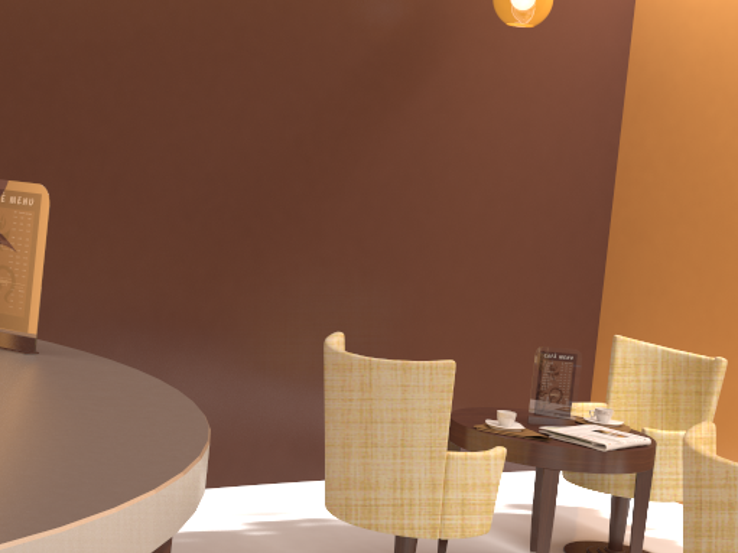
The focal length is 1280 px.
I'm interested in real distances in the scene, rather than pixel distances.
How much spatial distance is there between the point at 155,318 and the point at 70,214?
678 mm

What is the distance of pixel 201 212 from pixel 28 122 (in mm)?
1016

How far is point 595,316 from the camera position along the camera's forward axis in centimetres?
761

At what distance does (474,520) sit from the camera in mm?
4806

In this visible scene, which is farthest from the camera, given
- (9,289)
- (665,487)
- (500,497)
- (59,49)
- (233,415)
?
(500,497)

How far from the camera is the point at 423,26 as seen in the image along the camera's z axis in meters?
6.68

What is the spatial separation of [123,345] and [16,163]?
100 cm

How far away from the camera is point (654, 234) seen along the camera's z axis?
23.9 ft

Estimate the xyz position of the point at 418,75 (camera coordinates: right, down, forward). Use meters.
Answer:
(0.26, -1.05, 6.69)

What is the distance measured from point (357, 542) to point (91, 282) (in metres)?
1.69

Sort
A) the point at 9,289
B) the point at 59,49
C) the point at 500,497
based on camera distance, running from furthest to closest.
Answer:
the point at 500,497
the point at 59,49
the point at 9,289

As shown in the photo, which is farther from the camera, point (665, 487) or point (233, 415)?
point (233, 415)

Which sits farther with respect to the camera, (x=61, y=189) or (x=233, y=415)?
(x=233, y=415)

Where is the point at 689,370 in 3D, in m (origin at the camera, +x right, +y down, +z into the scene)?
(1.55, 0.45, 6.26)

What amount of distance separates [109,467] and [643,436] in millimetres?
3866

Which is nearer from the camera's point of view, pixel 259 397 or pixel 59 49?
pixel 59 49

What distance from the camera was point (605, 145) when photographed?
7.51 metres

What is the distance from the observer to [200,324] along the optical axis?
6010 millimetres

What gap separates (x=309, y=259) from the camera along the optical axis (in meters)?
6.40

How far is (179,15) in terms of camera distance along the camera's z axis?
5.72 metres

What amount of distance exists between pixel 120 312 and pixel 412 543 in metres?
1.68

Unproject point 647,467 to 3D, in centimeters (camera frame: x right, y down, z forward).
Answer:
(113, 77, 527)

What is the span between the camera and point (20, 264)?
10.3 ft
